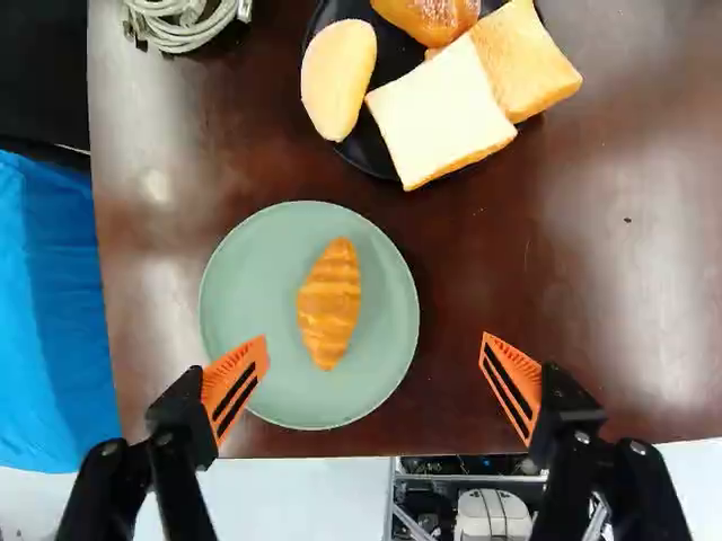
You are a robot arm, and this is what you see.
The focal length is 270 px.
The distance between the lens and the point at [293, 136] is 31.2 cm.
For the point at [582, 203] versus the point at [288, 500], the deeper object is the point at [288, 500].
When the point at [670, 310] and the point at [147, 361] are compared by camera distance, the farther is the point at [147, 361].
Judging by eye, the point at [273, 400] is 31.1 cm from the camera.
Judging by eye, the point at [301, 239] is 30.3 cm from the camera.
A string stretched from the point at [301, 239] to the point at [670, 310] would measure 40.3 cm.
